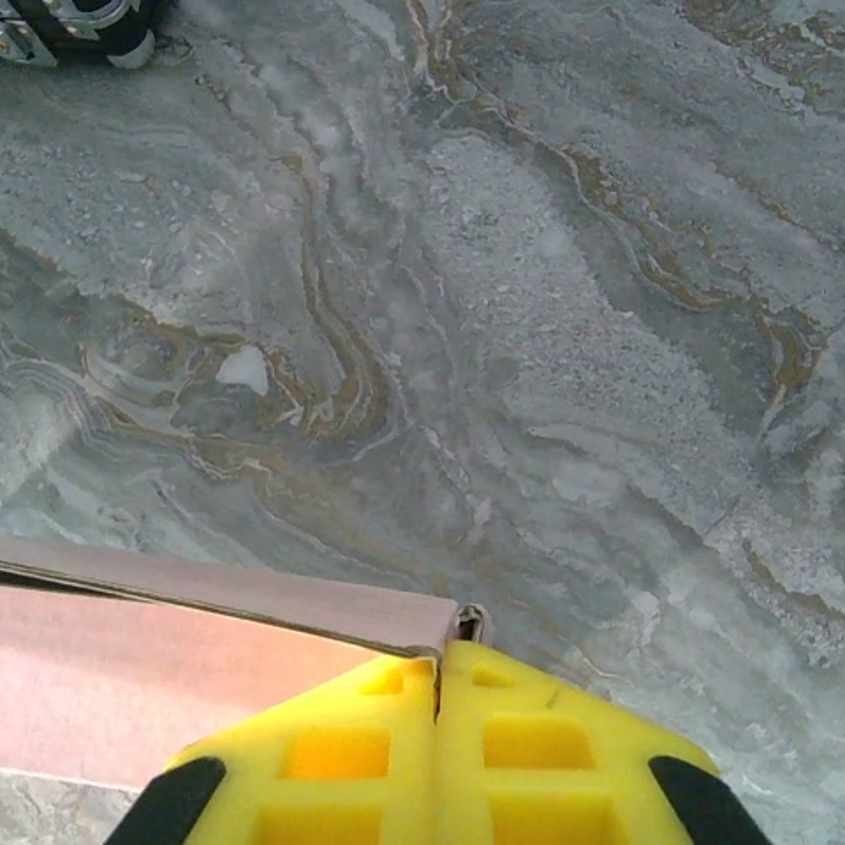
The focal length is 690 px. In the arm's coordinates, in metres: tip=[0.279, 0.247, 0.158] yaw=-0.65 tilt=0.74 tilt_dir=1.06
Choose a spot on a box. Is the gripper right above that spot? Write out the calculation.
Box: pixel (92, 661)
Going straight down, the gripper lands at: (489, 652)
Error right in the picture: about -0.057 m
Error up in the picture: about 0.002 m
Picture right, in the arm's axes = (cos(yaw), sin(yaw)) = (cos(-0.65), sin(-0.65)) = (0.796, -0.605)
Picture up, in the arm's axes = (-sin(yaw), cos(yaw)) = (0.605, 0.796)
Move = error right * picture right + error up * picture up = -0.057 * (0.796, -0.605) + 0.002 * (0.605, 0.796) = (-0.044, 0.036) m
New position = tip + move = (0.279, 0.247) + (-0.044, 0.036) = (0.235, 0.283) m
Distance to move = sqrt((-0.044)^2 + 0.036^2) = 0.057 m
Lined up (within 0.02 m)? 0.057 >= 0.02, so no
